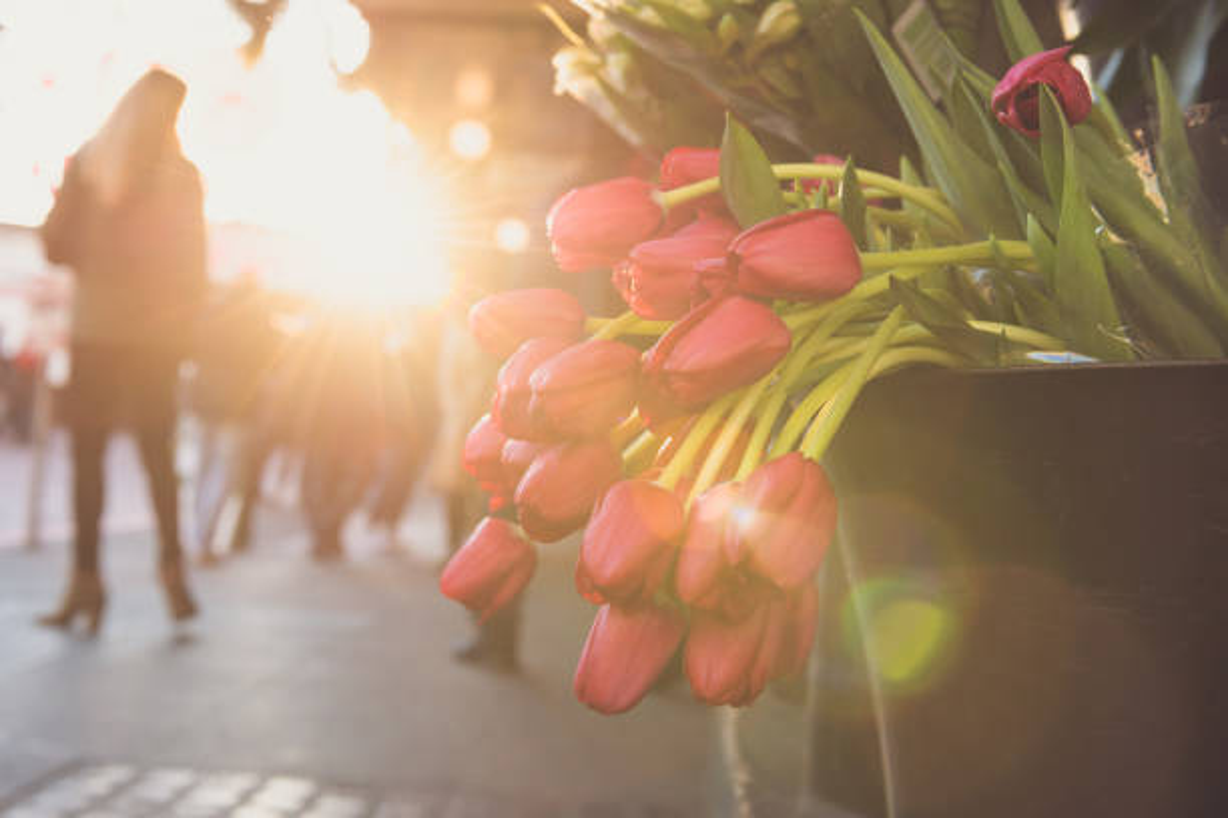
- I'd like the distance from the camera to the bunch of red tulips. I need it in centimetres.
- Maybe 47.6 cm.
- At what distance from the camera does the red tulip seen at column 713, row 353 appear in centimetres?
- It's 43.3 cm away.
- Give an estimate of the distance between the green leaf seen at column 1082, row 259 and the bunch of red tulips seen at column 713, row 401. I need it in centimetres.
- roughly 17.8 cm
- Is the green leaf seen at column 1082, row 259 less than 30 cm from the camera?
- No
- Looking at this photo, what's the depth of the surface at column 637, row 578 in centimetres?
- I'd say 43.1 cm.
